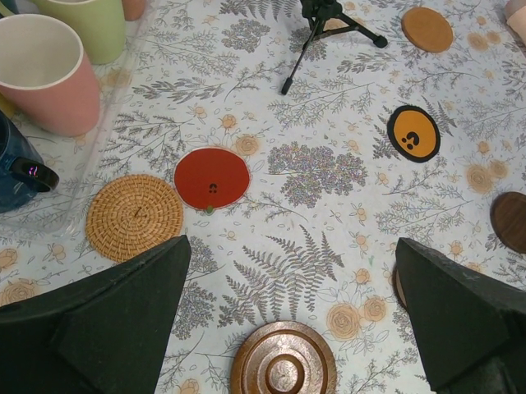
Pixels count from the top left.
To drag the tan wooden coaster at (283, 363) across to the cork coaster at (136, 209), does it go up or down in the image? up
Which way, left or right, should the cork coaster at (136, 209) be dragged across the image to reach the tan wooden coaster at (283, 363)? right
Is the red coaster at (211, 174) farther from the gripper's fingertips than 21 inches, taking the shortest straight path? no
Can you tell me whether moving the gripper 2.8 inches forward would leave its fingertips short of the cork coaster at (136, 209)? yes
